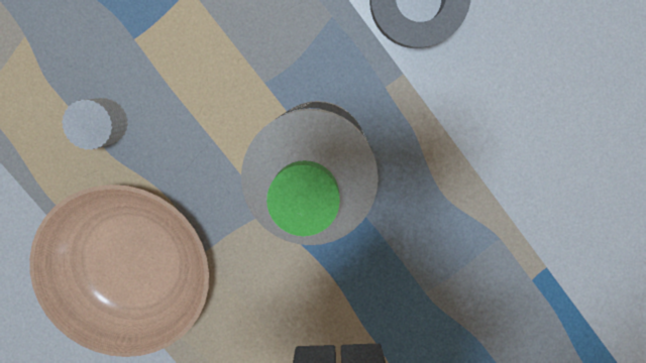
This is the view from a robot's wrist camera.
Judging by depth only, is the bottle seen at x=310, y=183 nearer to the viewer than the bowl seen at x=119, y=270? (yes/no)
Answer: yes
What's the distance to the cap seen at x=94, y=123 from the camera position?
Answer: That's 36.1 cm.
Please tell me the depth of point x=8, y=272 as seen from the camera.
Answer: Estimated at 41.2 cm.
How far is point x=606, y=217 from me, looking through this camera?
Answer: The depth is 39.2 cm.
